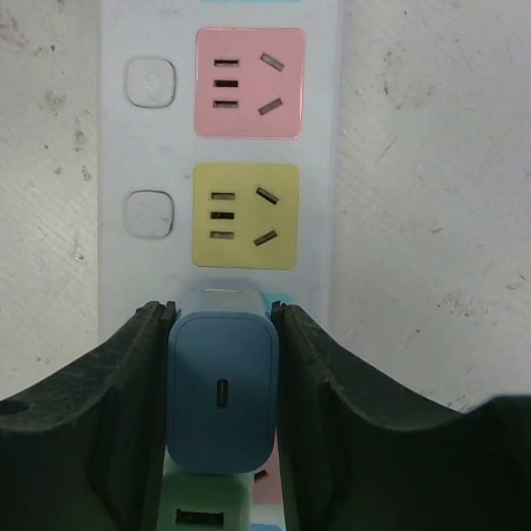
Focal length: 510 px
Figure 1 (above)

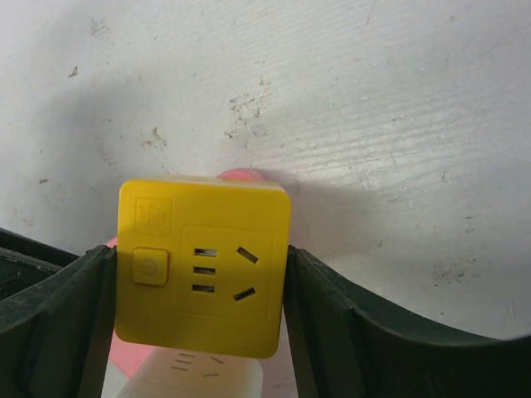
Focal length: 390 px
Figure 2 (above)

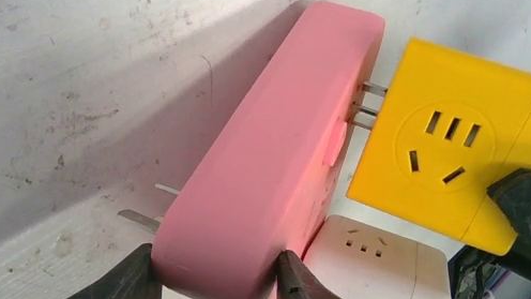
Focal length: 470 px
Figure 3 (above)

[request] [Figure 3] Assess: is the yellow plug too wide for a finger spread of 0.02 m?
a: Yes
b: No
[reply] a
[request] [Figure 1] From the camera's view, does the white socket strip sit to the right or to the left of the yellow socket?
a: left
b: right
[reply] a
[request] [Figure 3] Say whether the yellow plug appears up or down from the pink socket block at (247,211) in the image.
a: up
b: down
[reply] a
